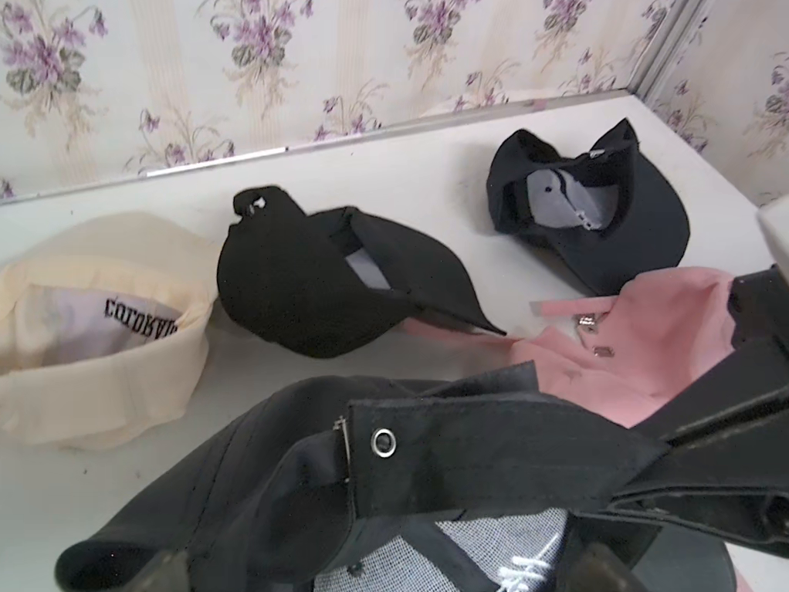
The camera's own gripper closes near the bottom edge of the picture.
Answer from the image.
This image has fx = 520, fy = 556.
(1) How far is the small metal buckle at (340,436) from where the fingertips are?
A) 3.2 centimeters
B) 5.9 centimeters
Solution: B
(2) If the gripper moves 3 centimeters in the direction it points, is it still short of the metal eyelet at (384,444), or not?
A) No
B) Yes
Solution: B
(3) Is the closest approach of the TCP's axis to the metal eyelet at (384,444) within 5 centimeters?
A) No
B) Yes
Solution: B
